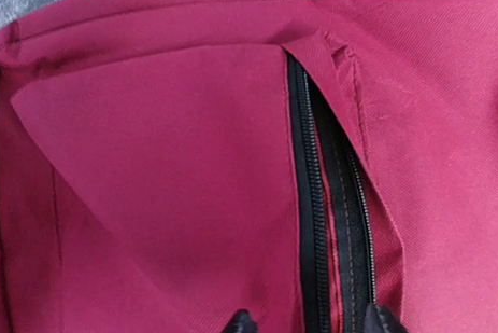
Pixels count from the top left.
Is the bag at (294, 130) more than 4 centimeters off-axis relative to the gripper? no
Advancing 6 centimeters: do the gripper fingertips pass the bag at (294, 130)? no
